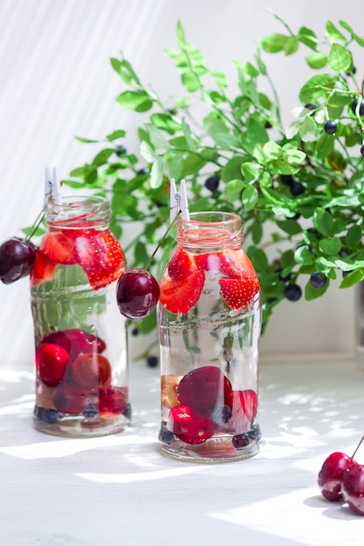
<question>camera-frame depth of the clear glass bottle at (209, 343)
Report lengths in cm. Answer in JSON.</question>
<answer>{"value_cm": 79.4}</answer>
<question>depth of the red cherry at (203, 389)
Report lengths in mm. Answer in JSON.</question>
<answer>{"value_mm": 785}</answer>
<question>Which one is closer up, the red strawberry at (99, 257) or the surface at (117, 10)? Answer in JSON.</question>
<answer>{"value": "red strawberry at (99, 257)"}</answer>
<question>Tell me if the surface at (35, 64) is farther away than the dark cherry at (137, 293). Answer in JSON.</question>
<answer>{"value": true}</answer>
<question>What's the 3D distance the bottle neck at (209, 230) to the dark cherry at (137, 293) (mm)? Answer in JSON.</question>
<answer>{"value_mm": 51}</answer>
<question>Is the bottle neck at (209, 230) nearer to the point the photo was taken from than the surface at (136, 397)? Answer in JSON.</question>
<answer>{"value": true}</answer>
